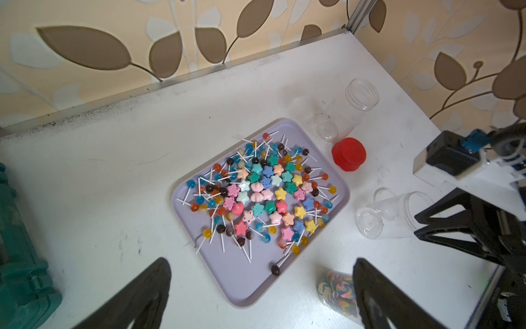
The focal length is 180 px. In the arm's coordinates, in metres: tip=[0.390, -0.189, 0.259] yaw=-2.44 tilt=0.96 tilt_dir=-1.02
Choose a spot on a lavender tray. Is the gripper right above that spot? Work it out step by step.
Lavender tray: at (243, 279)
Where the gripper would land: (231, 265)
Offset right in the picture ≈ 0.022 m
Offset up in the picture ≈ -0.019 m
Picture right, in the arm's axes = (cos(yaw), sin(yaw)) = (cos(-2.44), sin(-2.44)) = (-0.764, -0.645)
Picture up, in the arm's axes = (-sin(yaw), cos(yaw)) = (0.645, -0.764)
Move = offset right × picture right + offset up × picture up = 0.022 × (-0.764, -0.645) + (-0.019) × (0.645, -0.764) = (-0.029, 0.000) m
New position = tip + move = (0.390, -0.189) + (-0.029, 0.000) = (0.361, -0.189) m
Length of the move = √((-0.029)² + 0.000²) = 0.029 m
Lined up (within 0.02 m)? 0.029 ≥ 0.02, so no
